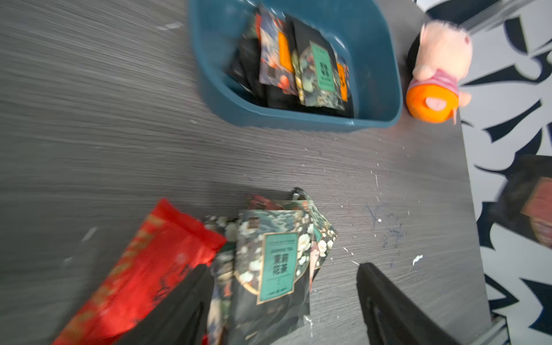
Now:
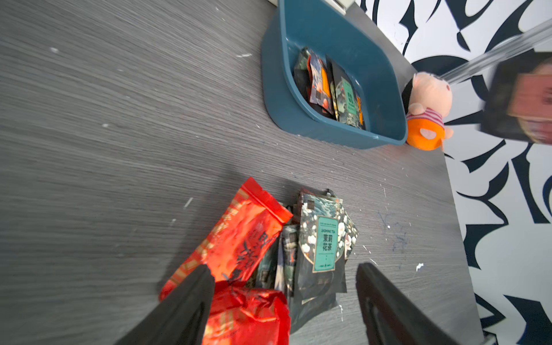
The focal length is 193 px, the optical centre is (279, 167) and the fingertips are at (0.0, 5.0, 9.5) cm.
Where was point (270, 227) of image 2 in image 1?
[197, 256]
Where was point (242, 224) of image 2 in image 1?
[156, 258]
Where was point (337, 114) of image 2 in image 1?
[302, 94]
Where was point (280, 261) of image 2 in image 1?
[215, 294]
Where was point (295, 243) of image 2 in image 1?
[231, 274]
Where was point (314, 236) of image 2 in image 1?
[260, 260]
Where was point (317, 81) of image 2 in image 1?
[270, 52]
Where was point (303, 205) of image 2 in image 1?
[241, 225]
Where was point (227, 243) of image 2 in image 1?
[135, 284]
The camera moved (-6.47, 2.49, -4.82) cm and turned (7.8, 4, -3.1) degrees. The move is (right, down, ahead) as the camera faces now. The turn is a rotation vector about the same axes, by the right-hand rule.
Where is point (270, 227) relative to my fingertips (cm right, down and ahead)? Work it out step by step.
Match in image 1: (197, 256)
Lens distortion: small
With the camera's turn undone = (197, 256) rotated by (-7.8, -4, 3.1) degrees = (167, 289)
Parallax in x = 167 − 270 = -103 px
Pixels from centre = 167 − 279 = -112 px
Depth = (focal length × move right − pixels from centre × move ahead) / parallax = (193 × (-6.47) − (-112) × (-4.82)) / (-103) = (-1248.71 − 539.84) / (-103) = -1788.55 / (-103) = 17.4 cm
Right of the camera ≈ -0.8 cm
Down from the camera ≈ 5.1 cm
From the fingertips = (right, down, depth) − fingertips = (-0.8, 5.1, 17.4) − (0.0, 5.0, 9.5) = (-0.8, 0.1, 7.9) cm
Between the fingers? no
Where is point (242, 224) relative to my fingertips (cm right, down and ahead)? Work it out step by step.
Match in image 1: (156, 258)
Lens distortion: small
With the camera's turn undone = (156, 258) rotated by (-7.8, -4, 3.1) degrees = (119, 290)
Parallax in x = 119 − 242 = -123 px
Pixels from centre = 119 − 279 = -160 px
Depth = (focal length × move right − pixels from centre × move ahead) / parallax = (193 × (-6.47) − (-160) × (-4.82)) / (-123) = (-1248.71 − 771.2) / (-123) = -2019.91 / (-123) = 16.4 cm
Right of the camera ≈ -3.1 cm
Down from the camera ≈ 4.5 cm
From the fingertips = (right, down, depth) − fingertips = (-3.1, 4.5, 16.4) − (0.0, 5.0, 9.5) = (-3.1, -0.5, 6.9) cm
Between the fingers? no
